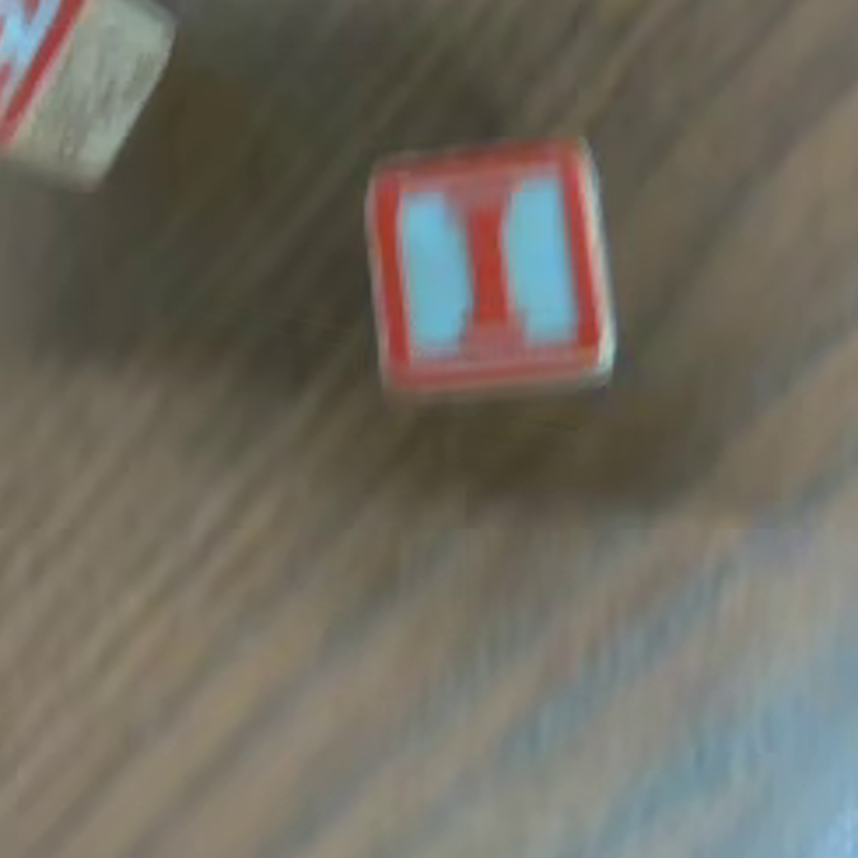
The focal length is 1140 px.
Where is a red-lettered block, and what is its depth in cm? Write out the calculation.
Location: (488, 278)
Edges: (372, 284), (602, 257)
Span in pixels = sqrt((602 - 372)**2 + (284 - 257)**2) = 232 px
Actual span ~ 3.0 cm
Distance = focal length * actual span / span in pixels = 1140 * 3.0 / 232 = 14.7 cm
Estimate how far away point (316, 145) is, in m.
0.19
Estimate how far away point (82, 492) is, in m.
0.20
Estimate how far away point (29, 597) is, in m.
0.20
